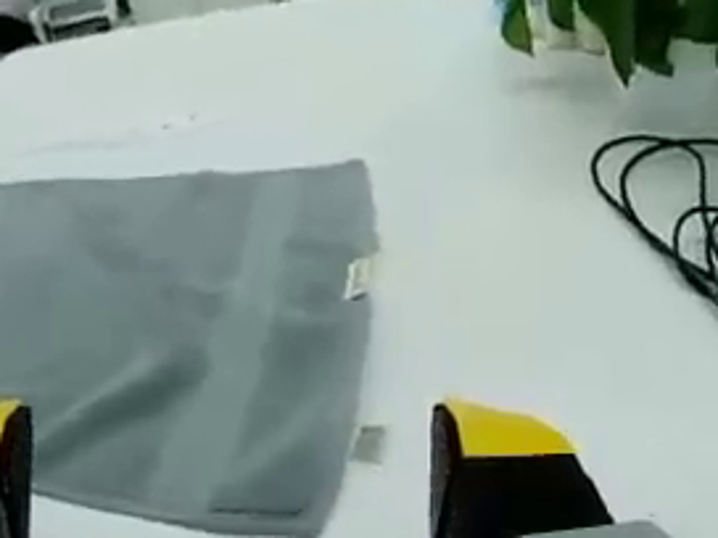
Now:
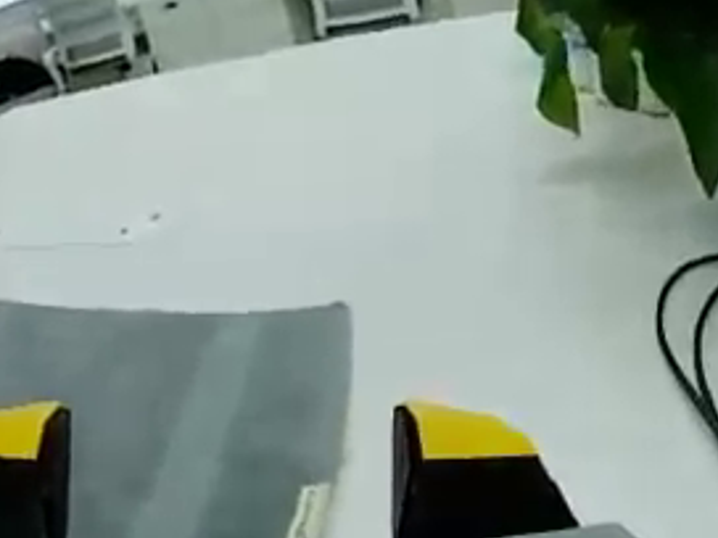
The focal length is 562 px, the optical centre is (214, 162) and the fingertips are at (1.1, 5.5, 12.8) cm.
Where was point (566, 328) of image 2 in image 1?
[526, 173]
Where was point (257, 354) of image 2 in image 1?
[299, 194]
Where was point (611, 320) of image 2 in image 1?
[557, 174]
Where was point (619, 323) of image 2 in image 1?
[563, 174]
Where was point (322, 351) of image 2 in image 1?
[350, 189]
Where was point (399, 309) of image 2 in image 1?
[404, 170]
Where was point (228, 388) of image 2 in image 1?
[281, 215]
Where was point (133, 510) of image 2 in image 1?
[222, 290]
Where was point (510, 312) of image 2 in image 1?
[486, 165]
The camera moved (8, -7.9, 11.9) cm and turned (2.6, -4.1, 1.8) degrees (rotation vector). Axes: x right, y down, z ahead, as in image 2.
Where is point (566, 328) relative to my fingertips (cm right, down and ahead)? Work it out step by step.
Match in image 1: (526, 173)
Lens distortion: too large to triangulate
Depth by eye ≈ 27.3 cm
Right of the camera ≈ 20.7 cm
Down from the camera ≈ 9.8 cm
From the fingertips = (right, down, depth) - fingertips = (20.7, 9.8, 27.3) - (1.1, 5.5, 12.8) = (19.6, 4.3, 14.5) cm
Between the fingers? no
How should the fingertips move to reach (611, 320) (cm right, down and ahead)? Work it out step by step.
Match in image 1: (557, 174)
Lens distortion: too large to triangulate
Depth by eye ≈ 26.2 cm
Right of the camera ≈ 23.4 cm
Down from the camera ≈ 9.4 cm
From the fingertips = (right, down, depth) - fingertips = (23.4, 9.4, 26.2) - (1.1, 5.5, 12.8) = (22.3, 3.9, 13.4) cm
Between the fingers? no
